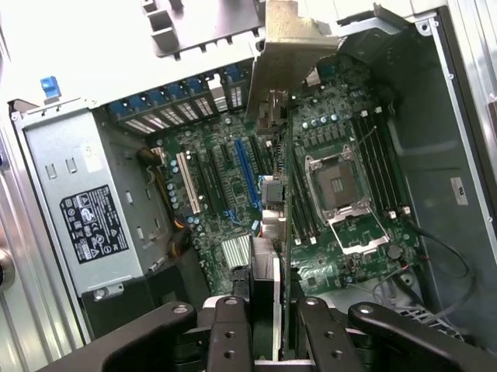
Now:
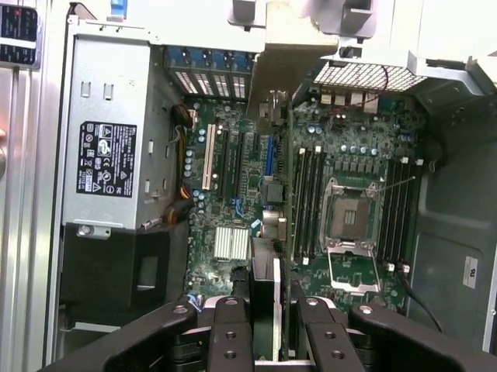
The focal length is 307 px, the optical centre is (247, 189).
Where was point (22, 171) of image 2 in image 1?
[30, 263]
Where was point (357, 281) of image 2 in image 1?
[368, 239]
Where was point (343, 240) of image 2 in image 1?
[340, 208]
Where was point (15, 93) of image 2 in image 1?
out of view
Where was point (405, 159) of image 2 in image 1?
[364, 112]
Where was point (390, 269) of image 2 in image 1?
[393, 216]
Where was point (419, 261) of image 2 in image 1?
[416, 198]
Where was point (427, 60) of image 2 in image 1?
[338, 22]
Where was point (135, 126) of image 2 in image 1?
[107, 185]
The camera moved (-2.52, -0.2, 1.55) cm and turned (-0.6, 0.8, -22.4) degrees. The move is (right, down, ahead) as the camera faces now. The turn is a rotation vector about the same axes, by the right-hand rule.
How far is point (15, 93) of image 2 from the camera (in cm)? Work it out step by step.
In image 1: out of view, so can't triangulate
Depth ≈ 43.0 cm
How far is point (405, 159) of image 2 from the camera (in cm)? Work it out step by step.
In image 1: (364, 112)
Lens distortion: small
Corrected for the turn = (364, 112) rotated by (0.6, -0.8, 22.4) degrees = (380, 159)
Parallax in x = 380 − 405 = -25 px
Pixels from centre = 380 − 247 = 133 px
Depth = (focal length × move right − pixels from centre × move ahead) / parallax = (307 × (-2.52) − 133 × 1.55) / (-25) = (-773.64 − 206.15) / (-25) = -979.79 / (-25) = 39.2 cm
